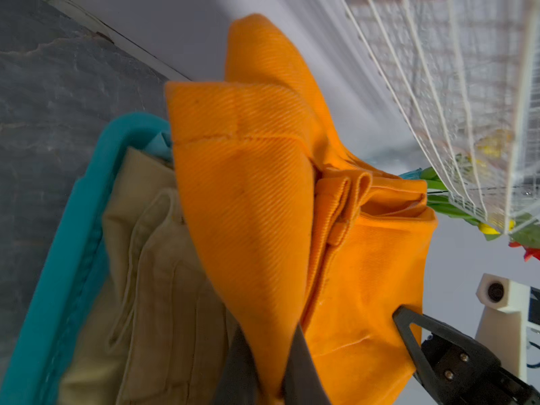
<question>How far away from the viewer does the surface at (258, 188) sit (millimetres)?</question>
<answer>70</answer>
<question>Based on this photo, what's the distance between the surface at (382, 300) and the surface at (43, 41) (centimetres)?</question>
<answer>39.3</answer>
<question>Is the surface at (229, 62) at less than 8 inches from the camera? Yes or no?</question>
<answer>yes</answer>
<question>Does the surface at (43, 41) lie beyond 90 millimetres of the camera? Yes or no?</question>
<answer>yes</answer>
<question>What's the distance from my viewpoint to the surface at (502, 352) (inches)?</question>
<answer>7.5</answer>
